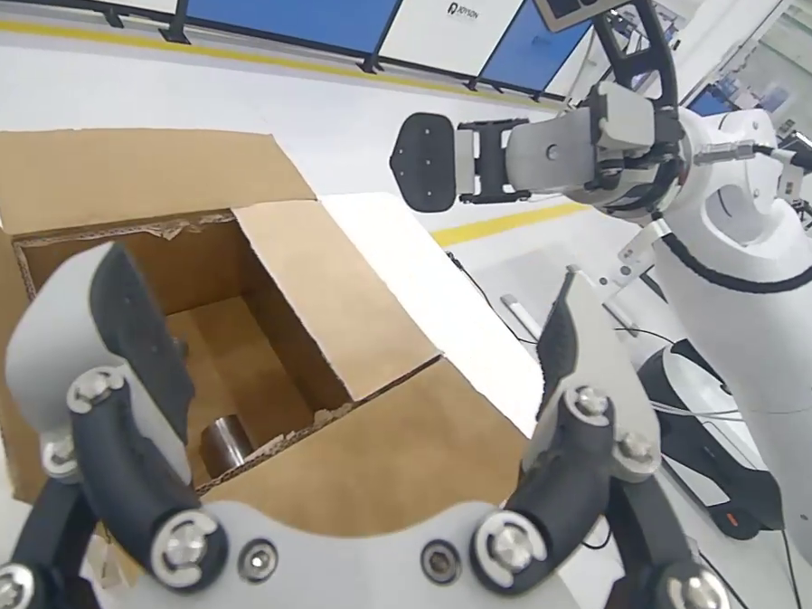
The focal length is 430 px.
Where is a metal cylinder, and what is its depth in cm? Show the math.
Pixel: (225, 444)
Edges: (202, 455), (246, 434)
Apparent span = sqrt((246 - 202)^2 + (455 - 434)^2) = 49 px
Physical span ≈ 4.5 cm
Distance = focal length * physical span / apparent span = 430 * 4.5 / 49 = 39.5 cm
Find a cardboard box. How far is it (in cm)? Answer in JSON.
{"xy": [373, 431], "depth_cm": 32.8}
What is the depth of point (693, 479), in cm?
151.0
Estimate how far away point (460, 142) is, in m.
0.250
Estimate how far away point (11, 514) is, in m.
0.329
